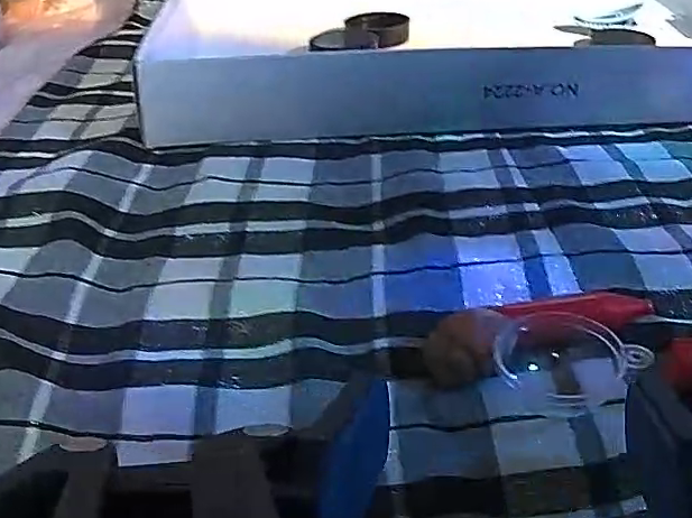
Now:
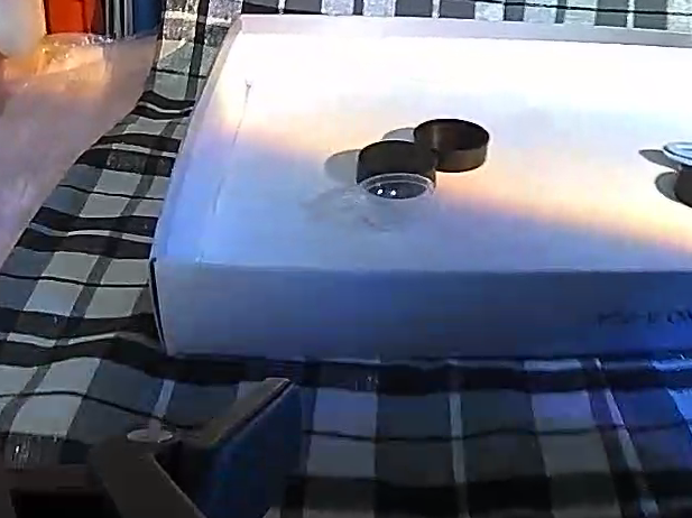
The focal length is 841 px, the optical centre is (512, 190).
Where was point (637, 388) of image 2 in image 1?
[529, 146]
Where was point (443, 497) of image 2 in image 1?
[361, 210]
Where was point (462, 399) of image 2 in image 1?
[382, 159]
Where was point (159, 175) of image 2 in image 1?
hidden
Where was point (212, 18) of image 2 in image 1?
out of view
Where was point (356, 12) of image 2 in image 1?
out of view
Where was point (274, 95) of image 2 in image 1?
out of view
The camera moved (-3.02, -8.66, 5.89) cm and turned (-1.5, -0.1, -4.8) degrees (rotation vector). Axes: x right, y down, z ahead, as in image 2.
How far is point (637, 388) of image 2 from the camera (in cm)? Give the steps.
Same point in image 1: (529, 146)
Lens distortion: small
Without the rotation = (529, 146) rotated by (1.5, 0.1, 4.8) degrees = (535, 126)
Disparity in y = 126 - 388 = -262 px
Pixels from centre = 126 - 190 = -64 px
Depth = (focal length × move down - pixels from centre × move ahead) / disparity = (841 × (-8.66) - (-64) × 5.89) / (-262) = (-7283.06 - (-376.96)) / (-262) = -6906.1 / (-262) = 26.4 cm
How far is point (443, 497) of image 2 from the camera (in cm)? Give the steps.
Same point in image 1: (361, 210)
Lens distortion: too large to triangulate
Depth by eye ≈ 21.3 cm
